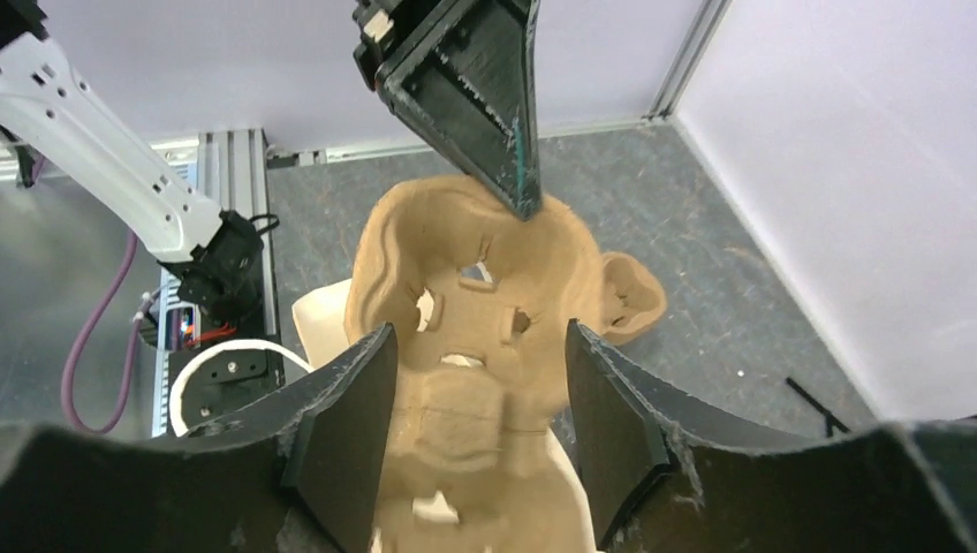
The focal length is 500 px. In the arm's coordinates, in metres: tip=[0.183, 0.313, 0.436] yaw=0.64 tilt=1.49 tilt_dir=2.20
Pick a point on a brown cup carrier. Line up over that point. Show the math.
Brown cup carrier: pixel (514, 277)
Where the gripper would land: (460, 413)
Offset right in the image ≈ 0.025 m
Offset up in the image ≈ 0.071 m
Image right, in the arm's axes = (cos(yaw), sin(yaw)) = (cos(0.64), sin(0.64)) = (0.802, 0.597)
Image up, in the arm's axes = (-sin(yaw), cos(yaw)) = (-0.597, 0.802)
Move = offset right × image right + offset up × image up = 0.025 × (0.802, 0.597) + 0.071 × (-0.597, 0.802) = (-0.022, 0.072) m
Goal = tip + move = (0.183, 0.313) + (-0.022, 0.072) = (0.161, 0.385) m
Distance to move = √((-0.022)² + 0.072²) = 0.075 m
Lined up before the move (within 0.02 m)? 0.075 ≥ 0.02, so no
